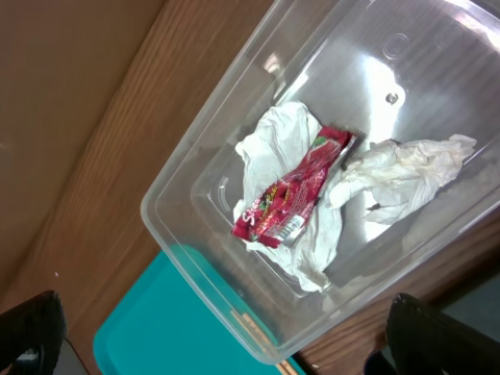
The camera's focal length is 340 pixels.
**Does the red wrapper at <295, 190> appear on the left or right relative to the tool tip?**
Right.

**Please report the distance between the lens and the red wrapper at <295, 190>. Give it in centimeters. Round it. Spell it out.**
Thirty-one centimetres.

